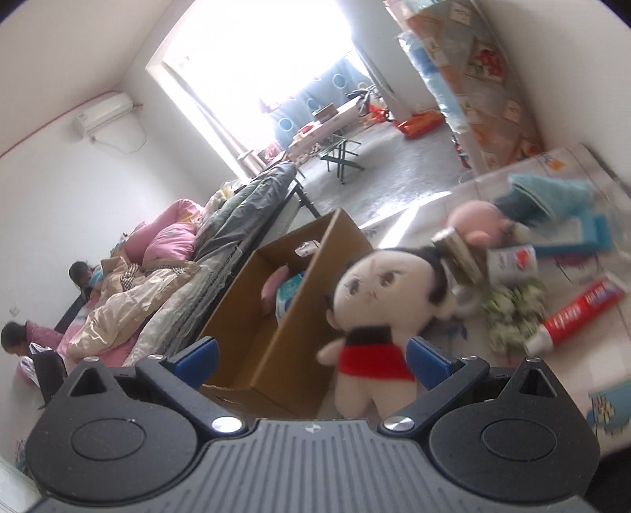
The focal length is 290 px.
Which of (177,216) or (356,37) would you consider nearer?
(177,216)

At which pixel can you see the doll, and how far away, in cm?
(379, 312), 31.2 cm

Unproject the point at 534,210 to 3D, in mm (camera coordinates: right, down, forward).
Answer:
(292, -79, 305)

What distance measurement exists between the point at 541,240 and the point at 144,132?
3.868m

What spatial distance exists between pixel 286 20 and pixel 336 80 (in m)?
1.073

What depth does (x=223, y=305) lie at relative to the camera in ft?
2.028

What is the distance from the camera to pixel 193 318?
90.4 cm

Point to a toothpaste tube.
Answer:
[580, 316]

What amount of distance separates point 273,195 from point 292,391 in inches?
44.59

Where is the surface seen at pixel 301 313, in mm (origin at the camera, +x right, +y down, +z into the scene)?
(-18, 60, 404)

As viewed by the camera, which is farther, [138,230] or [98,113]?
[98,113]

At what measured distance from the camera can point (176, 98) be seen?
273.4 centimetres

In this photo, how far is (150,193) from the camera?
284.0cm

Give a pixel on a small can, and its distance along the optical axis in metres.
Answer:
(513,263), 0.278 metres

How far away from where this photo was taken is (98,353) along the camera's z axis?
78.6 centimetres

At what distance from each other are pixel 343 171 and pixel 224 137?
66.17 inches

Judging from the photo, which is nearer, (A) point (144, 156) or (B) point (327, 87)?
(A) point (144, 156)

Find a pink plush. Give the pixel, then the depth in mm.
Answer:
[475, 221], 332 mm

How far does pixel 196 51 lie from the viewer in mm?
2989

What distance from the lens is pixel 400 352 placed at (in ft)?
0.940

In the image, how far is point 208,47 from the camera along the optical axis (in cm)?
295.0

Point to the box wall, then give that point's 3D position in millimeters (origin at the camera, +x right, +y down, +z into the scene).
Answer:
[300, 316], at (-19, 63, 401)
